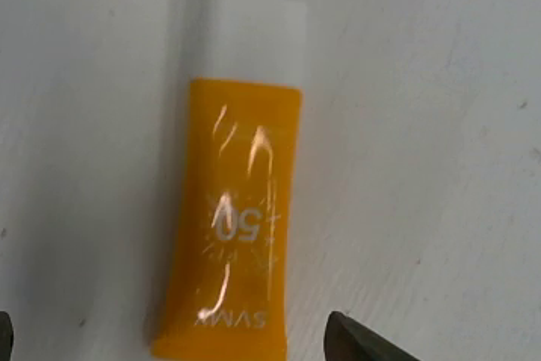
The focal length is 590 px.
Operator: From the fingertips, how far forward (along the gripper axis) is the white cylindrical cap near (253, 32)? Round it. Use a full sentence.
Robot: For the fingertips to be even with the white cylindrical cap near (253, 32), the arm must advance 8 centimetres.
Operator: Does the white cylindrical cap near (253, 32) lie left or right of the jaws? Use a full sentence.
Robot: To line up with the white cylindrical cap near (253, 32), the gripper must shift right.
